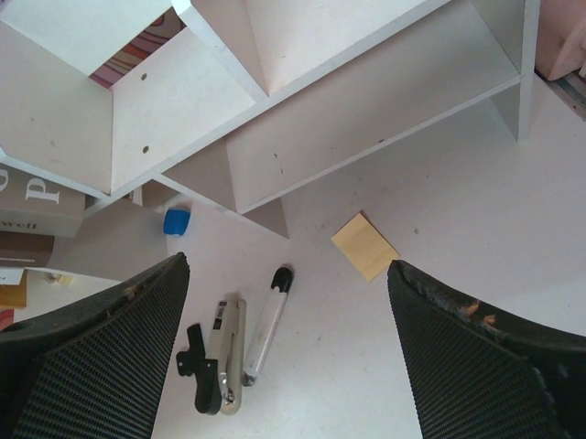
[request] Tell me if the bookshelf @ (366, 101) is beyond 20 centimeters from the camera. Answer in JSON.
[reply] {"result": true}
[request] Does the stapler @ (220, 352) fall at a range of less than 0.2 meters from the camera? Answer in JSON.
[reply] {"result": false}
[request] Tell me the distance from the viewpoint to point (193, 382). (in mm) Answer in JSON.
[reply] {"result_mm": 539}
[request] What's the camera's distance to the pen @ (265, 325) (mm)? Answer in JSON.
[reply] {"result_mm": 489}
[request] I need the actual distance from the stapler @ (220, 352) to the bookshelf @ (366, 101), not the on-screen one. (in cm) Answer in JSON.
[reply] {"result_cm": 36}
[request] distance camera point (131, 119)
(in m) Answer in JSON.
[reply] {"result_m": 0.36}
